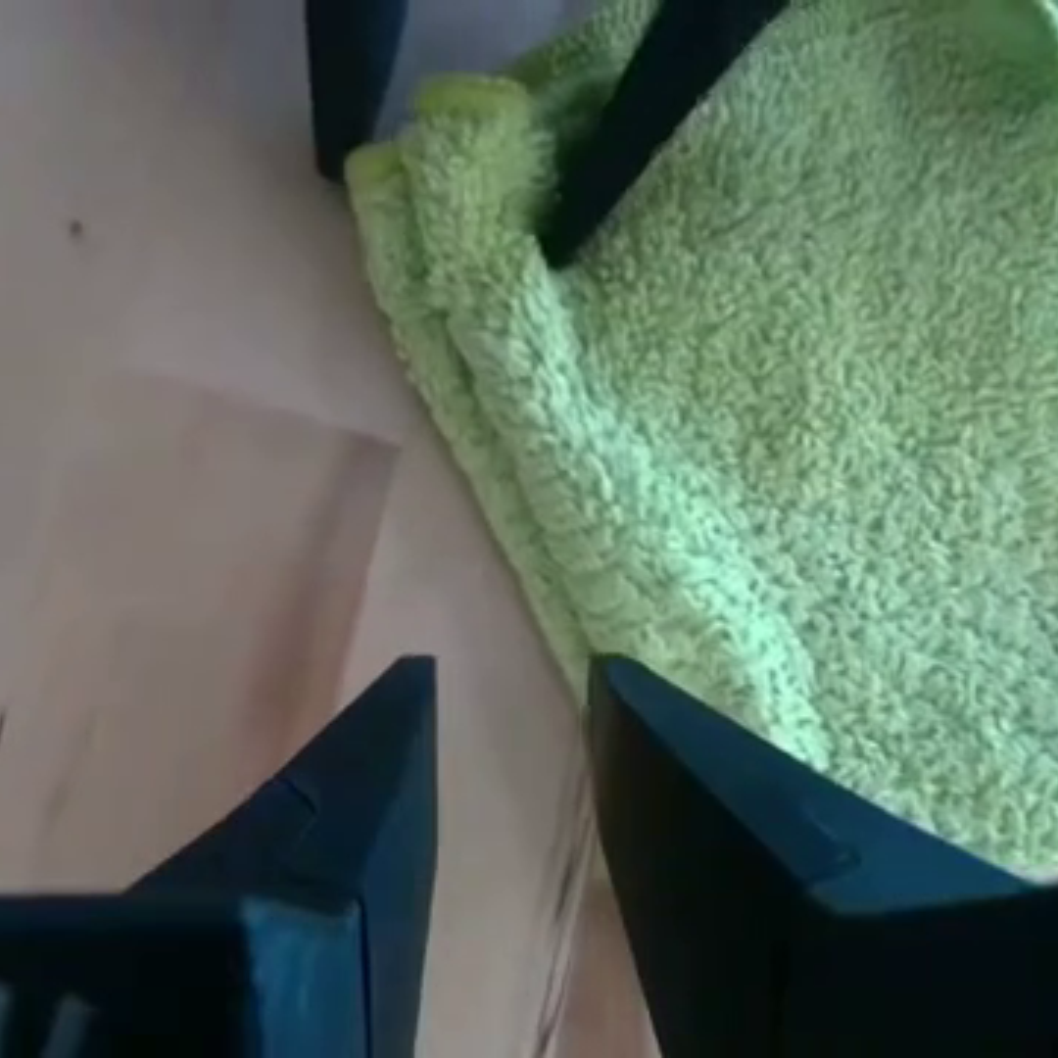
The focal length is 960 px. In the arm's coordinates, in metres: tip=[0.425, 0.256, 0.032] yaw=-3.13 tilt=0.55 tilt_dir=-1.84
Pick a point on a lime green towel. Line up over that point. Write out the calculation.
Lime green towel: pixel (900, 436)
Where the gripper would land: (458, 695)
Offset right in the image ≈ 0.068 m
Offset up in the image ≈ 0.039 m
Image right, in the arm's axes = (cos(yaw), sin(yaw)) = (cos(-3.13), sin(-3.13)) = (-1.000, -0.012)
Image up, in the arm's axes = (-sin(yaw), cos(yaw)) = (0.012, -1.000)
Move = offset right × image right + offset up × image up = 0.068 × (-1.000, -0.012) + 0.039 × (0.012, -1.000) = (-0.068, -0.040) m
Target = tip + move = (0.425, 0.256) + (-0.068, -0.040) = (0.357, 0.216) m
Distance to move = √((-0.068)² + (-0.040)²) = 0.079 m
Lined up to begin with (within 0.02 m)? 0.079 ≥ 0.02, so no
